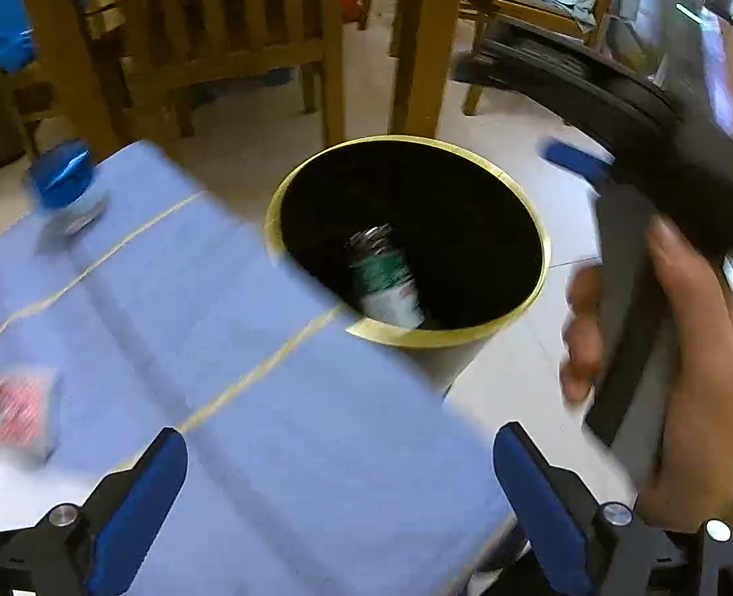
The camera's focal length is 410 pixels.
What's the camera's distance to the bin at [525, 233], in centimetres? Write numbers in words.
thirty-six centimetres

